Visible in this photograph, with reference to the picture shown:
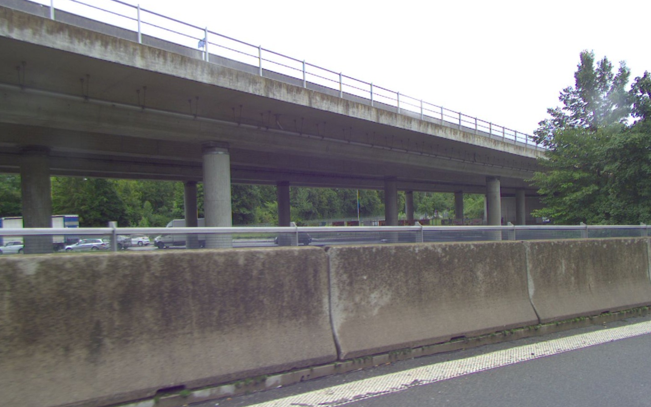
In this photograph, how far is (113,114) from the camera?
51.5ft

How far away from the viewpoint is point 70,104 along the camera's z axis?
14631 mm

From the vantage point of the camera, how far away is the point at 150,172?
108 ft

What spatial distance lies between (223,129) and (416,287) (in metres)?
15.9

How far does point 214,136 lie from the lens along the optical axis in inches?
751

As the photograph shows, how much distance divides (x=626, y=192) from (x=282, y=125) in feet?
47.7

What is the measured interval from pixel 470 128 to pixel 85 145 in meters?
25.1

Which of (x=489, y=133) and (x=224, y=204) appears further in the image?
(x=489, y=133)

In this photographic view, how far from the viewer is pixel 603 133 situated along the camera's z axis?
1867 cm

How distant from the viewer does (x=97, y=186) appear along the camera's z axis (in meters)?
68.0

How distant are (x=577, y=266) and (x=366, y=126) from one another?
59.1 ft

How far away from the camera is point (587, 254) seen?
6.56 metres

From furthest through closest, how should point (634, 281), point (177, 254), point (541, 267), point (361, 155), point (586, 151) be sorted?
point (361, 155) → point (586, 151) → point (634, 281) → point (541, 267) → point (177, 254)

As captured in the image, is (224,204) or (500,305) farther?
(224,204)

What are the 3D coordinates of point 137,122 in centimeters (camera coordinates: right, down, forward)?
(-697, -287, 1647)

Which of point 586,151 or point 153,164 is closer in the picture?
point 586,151

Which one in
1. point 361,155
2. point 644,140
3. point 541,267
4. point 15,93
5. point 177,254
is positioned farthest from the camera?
point 361,155

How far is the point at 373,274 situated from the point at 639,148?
16121mm

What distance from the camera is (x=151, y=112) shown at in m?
15.3

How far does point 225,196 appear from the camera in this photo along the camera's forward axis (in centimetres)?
1951

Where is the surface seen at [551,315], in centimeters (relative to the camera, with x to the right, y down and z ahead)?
(292, 139, 584)

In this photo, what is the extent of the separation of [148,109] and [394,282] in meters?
13.2

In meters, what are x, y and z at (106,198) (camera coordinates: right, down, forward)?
(-33.78, -0.75, 68.26)
